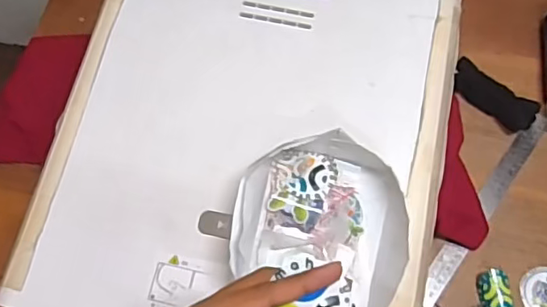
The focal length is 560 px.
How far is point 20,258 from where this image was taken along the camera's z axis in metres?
0.550

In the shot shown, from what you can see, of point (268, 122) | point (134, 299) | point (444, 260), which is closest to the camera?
point (134, 299)

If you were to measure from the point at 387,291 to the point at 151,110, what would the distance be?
302 mm

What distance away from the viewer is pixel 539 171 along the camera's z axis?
0.742 m

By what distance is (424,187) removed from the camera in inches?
22.55

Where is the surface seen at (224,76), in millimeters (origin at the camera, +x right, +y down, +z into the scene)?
(-53, -84, 612)

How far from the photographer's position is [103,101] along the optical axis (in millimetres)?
600

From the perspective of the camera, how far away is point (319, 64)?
24.29 inches

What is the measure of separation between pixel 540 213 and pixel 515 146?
0.095m

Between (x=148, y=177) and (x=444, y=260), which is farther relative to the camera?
(x=444, y=260)

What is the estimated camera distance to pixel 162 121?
0.592 m

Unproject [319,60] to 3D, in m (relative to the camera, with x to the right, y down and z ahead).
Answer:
(0.050, -0.103, 0.618)

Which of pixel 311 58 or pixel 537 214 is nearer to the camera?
pixel 311 58

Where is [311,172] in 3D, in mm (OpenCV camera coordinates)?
(38, 18, 554)

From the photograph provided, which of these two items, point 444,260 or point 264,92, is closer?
point 264,92

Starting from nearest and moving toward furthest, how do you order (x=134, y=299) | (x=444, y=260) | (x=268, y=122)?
(x=134, y=299)
(x=268, y=122)
(x=444, y=260)

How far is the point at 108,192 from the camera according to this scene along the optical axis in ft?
1.868

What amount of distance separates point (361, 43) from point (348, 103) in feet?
0.244

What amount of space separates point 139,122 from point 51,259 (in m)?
0.161

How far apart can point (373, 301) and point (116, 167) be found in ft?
0.947

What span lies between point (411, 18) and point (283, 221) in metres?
0.274

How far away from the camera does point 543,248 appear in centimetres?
71.4

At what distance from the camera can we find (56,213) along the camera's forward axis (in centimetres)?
56.2
